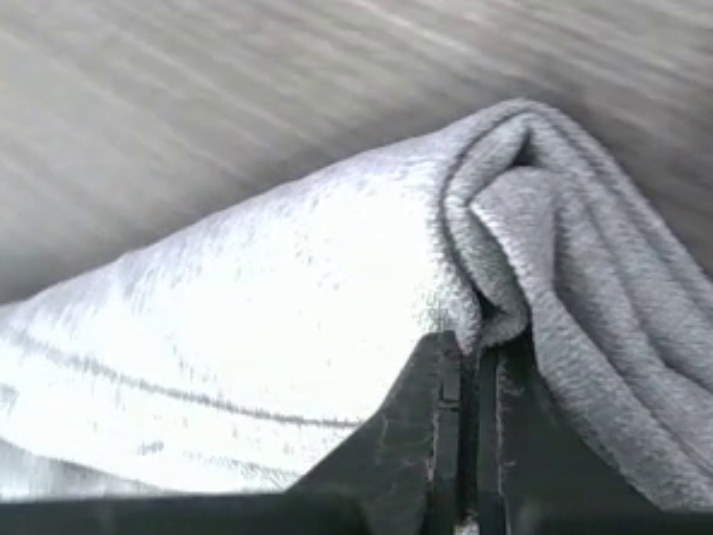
distance from the point at (x=384, y=215) to the point at (x=682, y=13) (cm): 5.5
closest to lens, the point at (x=328, y=75) or the point at (x=704, y=369): point at (x=704, y=369)
larger camera distance the point at (x=682, y=13) or the point at (x=51, y=413): point at (x=51, y=413)
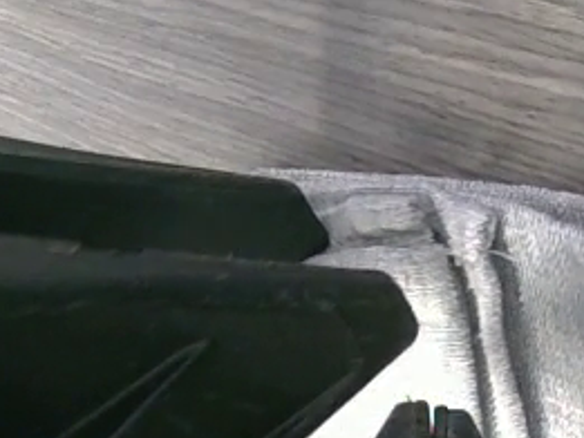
distance from the point at (x=95, y=305) to the point at (x=224, y=88) (cm): 10.9
closest to lens, the point at (x=401, y=237) or the point at (x=224, y=88): point at (x=401, y=237)
larger camera distance the point at (x=361, y=86) or the point at (x=580, y=45): point at (x=361, y=86)
